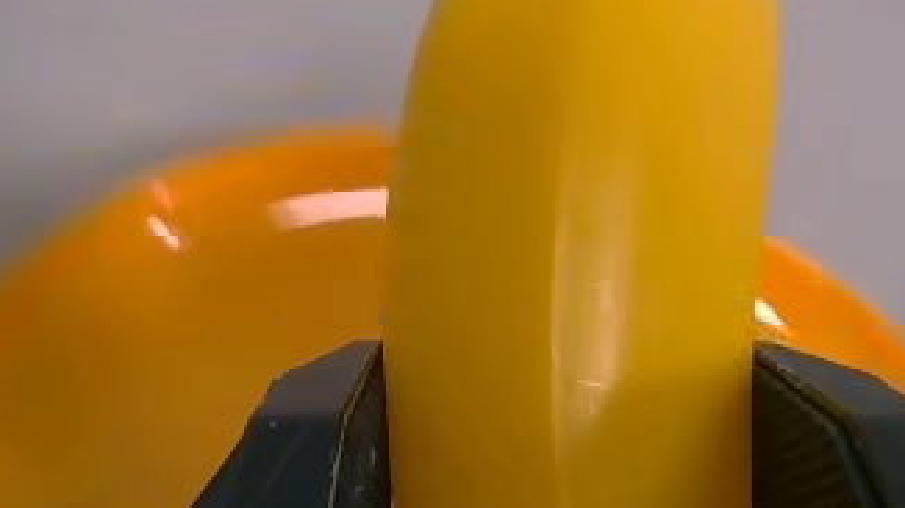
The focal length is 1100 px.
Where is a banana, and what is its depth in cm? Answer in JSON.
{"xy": [581, 167], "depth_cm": 9.0}
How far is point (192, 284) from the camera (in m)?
0.188
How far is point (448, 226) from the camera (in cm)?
9.2
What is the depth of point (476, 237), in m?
0.091
